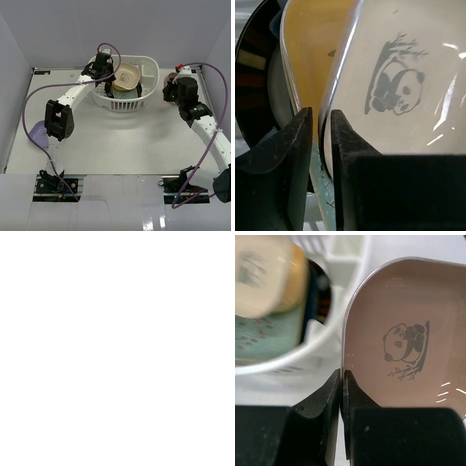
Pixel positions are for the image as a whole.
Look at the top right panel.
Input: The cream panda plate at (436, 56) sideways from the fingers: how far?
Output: Right: 8.8 centimeters.
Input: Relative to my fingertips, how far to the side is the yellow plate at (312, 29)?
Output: Left: 0.9 centimeters.
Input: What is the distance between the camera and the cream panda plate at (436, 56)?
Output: 20.7 centimeters.
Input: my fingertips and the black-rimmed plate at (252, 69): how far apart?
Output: 10.8 centimeters.
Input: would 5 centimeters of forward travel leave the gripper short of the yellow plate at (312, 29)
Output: Yes.
